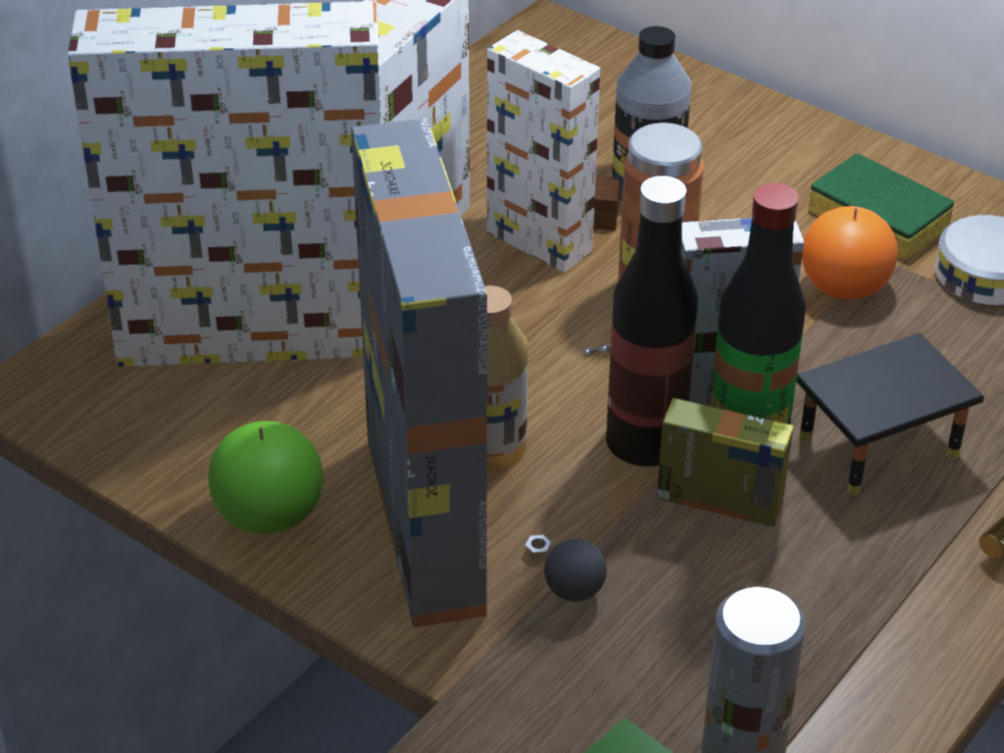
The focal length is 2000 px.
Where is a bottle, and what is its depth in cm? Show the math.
Location: (762, 316)
Edge pixels: (722, 295), (805, 306)
Size in the image = sqrt((805 - 722)^2 + (306 - 295)^2) = 84 px
Physical size: about 5.8 cm
Depth = focal length * physical size / size in the image = 2000 * 5.8 / 84 = 138.1 cm
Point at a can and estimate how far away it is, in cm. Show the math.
Location: (753, 673)
Edge pixels: (711, 667), (796, 677)
Size in the image = sqrt((796 - 711)^2 + (677 - 667)^2) = 86 px
Physical size: about 5.1 cm
Depth = focal length * physical size / size in the image = 2000 * 5.1 / 86 = 118.6 cm
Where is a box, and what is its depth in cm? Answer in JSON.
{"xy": [226, 175], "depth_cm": 145.2}
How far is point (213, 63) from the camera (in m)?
1.39
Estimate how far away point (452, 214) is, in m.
1.24
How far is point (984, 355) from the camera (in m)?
1.58
